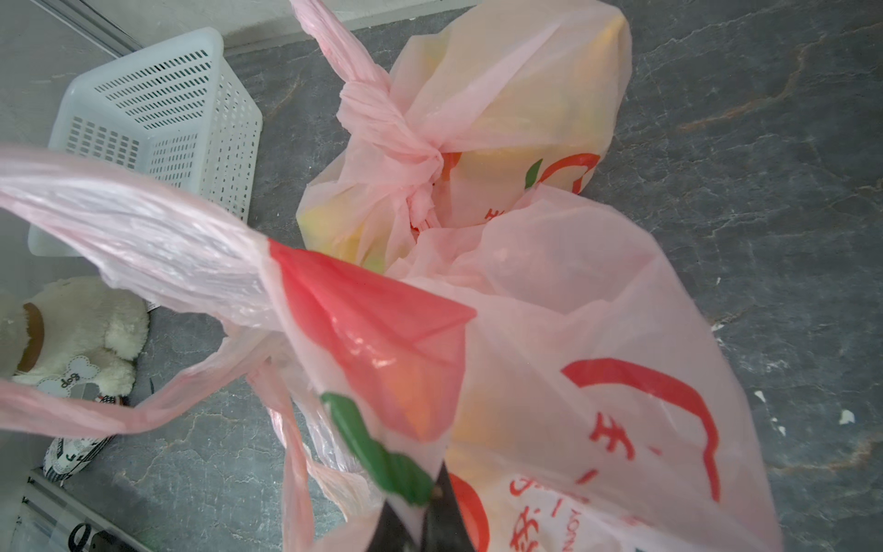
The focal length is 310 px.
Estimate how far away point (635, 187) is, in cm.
28.8
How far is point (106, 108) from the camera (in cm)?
49.6
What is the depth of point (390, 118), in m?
0.19
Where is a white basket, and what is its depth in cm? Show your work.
Pixel: (161, 113)
Endpoints: (87, 72), (259, 136)
Size in pixels = sqrt((259 - 87)^2 + (136 - 72)^2) = 184 px
Physical size ≈ 27.0 cm
Depth = focal length * physical size / size in pixels = 310 * 27.0 / 184 = 45.5 cm
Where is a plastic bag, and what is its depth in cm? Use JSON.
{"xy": [489, 116], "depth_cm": 18.9}
